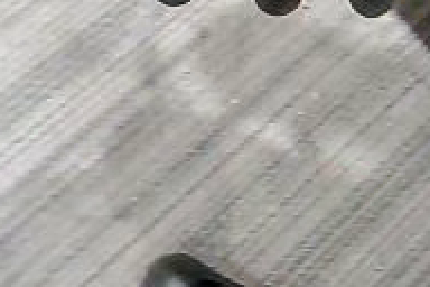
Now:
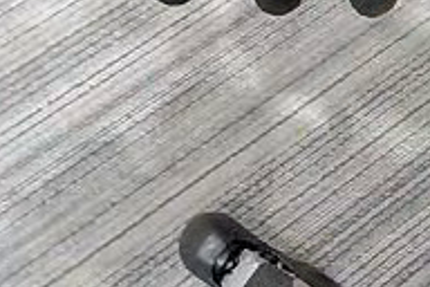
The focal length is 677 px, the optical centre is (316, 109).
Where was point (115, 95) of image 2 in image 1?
[58, 146]
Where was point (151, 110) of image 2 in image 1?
[97, 158]
